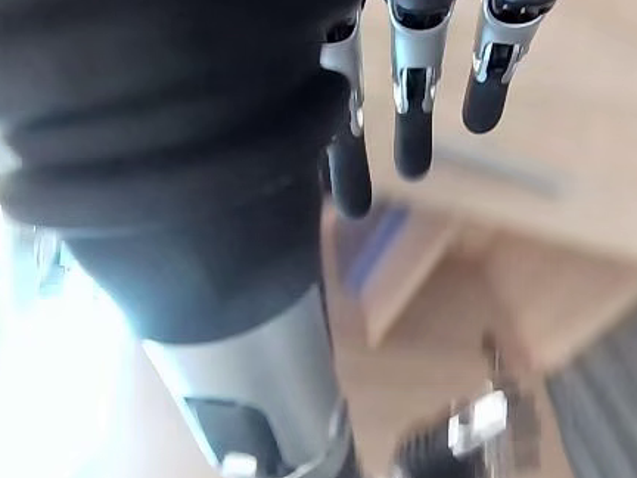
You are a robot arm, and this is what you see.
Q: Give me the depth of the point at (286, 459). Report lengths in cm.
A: Close to 15.6 centimeters.
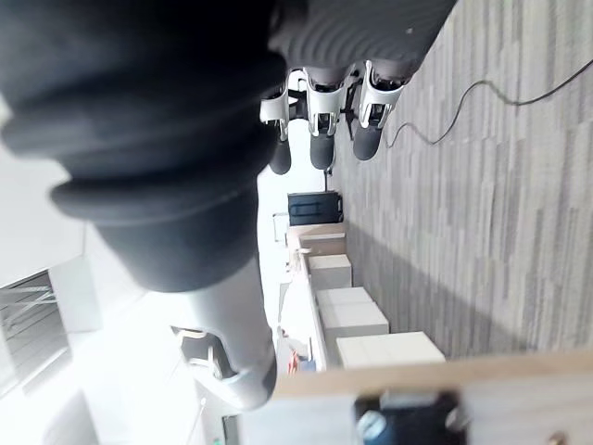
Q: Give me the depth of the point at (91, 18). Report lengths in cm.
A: Close to 4.0 centimeters.
